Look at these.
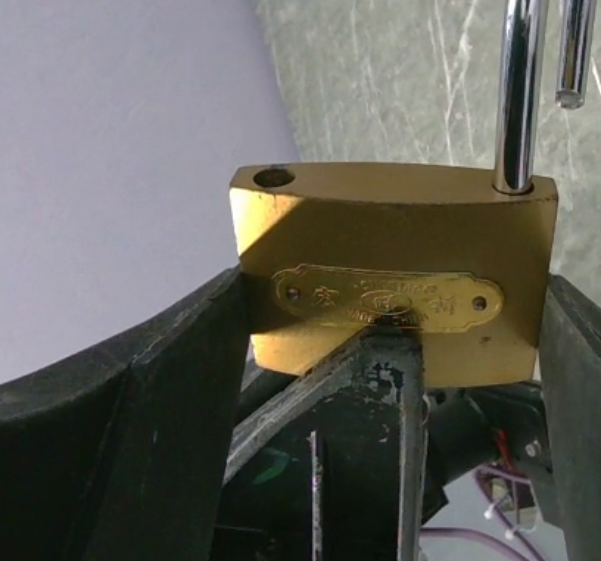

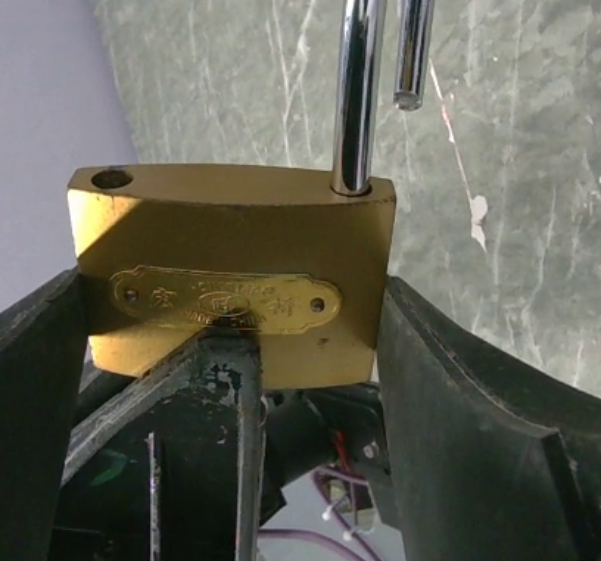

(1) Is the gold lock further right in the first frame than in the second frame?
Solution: yes
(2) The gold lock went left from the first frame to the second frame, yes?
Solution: yes
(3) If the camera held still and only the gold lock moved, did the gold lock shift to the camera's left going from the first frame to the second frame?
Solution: yes
